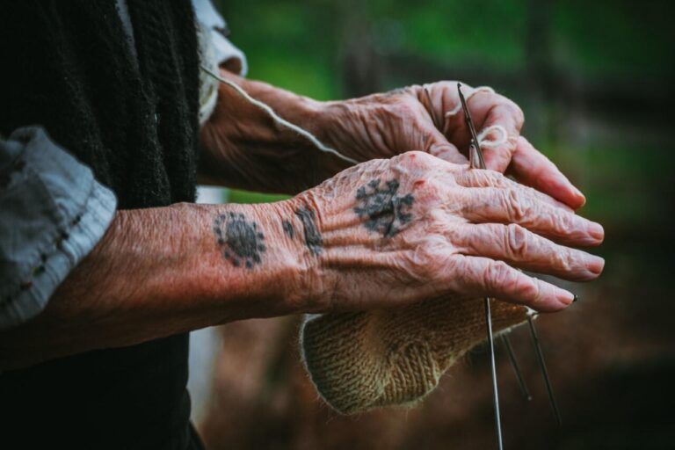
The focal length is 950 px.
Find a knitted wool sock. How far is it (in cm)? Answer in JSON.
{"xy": [394, 350], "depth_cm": 53.7}
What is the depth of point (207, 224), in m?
0.454
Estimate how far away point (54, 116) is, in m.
0.436
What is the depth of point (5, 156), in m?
0.405
